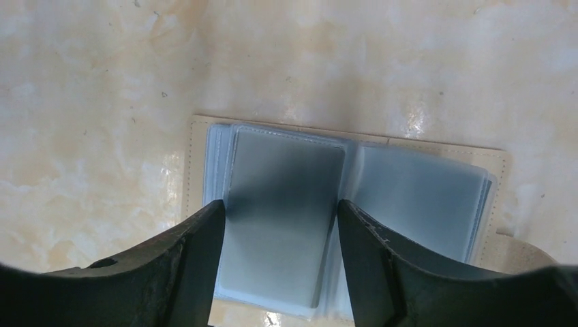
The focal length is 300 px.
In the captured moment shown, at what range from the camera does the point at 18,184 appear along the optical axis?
174 mm

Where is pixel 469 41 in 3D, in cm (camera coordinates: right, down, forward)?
(8.1, -5.6, 13.1)

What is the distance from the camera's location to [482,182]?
0.141 metres

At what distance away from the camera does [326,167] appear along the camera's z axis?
141mm

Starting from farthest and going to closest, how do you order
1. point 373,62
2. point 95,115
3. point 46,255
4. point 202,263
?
point 46,255 > point 95,115 > point 373,62 > point 202,263

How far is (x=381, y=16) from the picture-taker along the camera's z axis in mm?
134

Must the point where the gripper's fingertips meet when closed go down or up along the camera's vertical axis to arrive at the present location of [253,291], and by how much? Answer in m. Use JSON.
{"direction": "down", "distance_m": 0.046}

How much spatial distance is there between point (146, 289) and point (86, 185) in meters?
0.137

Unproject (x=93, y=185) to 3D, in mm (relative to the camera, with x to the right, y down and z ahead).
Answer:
(-112, 12, 168)

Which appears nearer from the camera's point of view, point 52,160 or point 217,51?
point 217,51

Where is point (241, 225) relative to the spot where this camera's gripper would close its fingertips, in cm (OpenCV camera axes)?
(-2.0, 1.0, 0.0)

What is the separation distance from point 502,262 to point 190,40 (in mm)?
193

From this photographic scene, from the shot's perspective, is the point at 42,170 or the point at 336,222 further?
the point at 42,170

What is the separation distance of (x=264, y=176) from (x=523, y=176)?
12.4 centimetres

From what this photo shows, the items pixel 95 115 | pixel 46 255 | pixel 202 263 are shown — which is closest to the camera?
pixel 202 263

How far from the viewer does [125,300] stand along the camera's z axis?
0.055m

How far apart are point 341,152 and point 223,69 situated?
72 millimetres

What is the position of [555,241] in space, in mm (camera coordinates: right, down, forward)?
(131, 37, 143)

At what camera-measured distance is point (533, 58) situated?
0.425ft

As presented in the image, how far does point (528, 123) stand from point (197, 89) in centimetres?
16.0

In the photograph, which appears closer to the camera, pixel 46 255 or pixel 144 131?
pixel 144 131

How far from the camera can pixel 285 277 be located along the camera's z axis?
151 millimetres

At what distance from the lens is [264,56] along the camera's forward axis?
14.3 centimetres

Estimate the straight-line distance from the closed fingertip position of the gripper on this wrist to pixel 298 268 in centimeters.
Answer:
3.3

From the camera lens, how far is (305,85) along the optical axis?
0.144m

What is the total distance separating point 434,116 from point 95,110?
17.5 centimetres

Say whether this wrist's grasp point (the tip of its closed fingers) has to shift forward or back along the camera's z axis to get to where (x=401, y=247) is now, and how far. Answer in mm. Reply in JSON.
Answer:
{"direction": "back", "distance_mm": 62}
